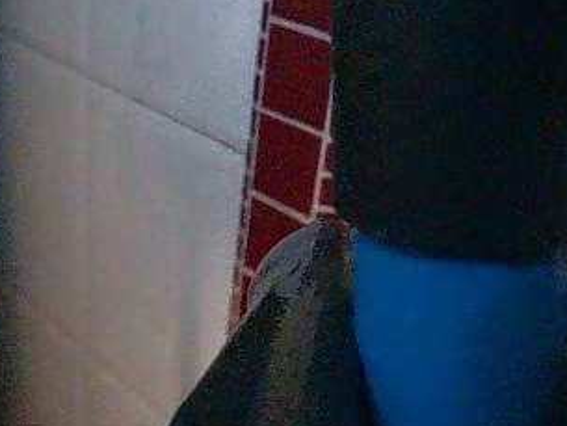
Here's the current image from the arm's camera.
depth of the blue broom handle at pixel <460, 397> 64 millimeters
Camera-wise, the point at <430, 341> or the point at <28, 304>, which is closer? the point at <430, 341>
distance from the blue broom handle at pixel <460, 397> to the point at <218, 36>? 382 millimeters
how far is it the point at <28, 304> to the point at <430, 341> 679 millimeters
